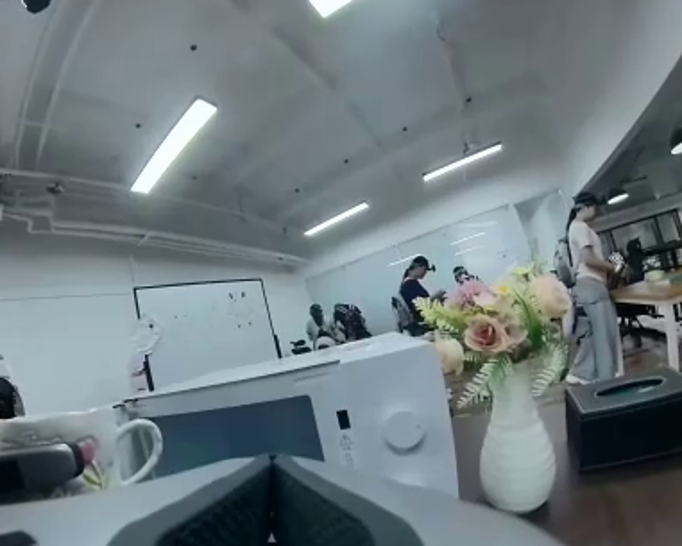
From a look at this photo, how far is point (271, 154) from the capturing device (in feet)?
12.516

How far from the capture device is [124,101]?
1983 millimetres

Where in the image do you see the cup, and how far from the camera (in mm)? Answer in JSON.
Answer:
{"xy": [99, 446], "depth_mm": 115}

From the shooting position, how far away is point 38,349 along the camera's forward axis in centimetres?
160.0

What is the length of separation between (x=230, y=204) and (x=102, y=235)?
2.180 meters

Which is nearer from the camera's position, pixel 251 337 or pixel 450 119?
pixel 251 337

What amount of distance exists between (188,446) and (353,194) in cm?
548.8

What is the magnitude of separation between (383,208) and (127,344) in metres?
4.928

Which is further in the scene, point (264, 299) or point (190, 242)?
point (190, 242)

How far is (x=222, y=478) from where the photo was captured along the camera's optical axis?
0.069 metres

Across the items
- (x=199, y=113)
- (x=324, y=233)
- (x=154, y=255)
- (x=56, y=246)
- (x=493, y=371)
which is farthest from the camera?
(x=324, y=233)

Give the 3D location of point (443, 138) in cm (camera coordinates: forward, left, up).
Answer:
(454.3, -176.8, 227.7)

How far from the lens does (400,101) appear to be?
3.569m

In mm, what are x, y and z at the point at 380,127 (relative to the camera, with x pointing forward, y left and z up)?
(4019, -641, 2162)

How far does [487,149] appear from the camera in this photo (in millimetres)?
3675

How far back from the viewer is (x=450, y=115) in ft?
13.389

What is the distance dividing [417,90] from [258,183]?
2721mm

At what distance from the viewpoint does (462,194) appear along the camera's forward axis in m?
4.950
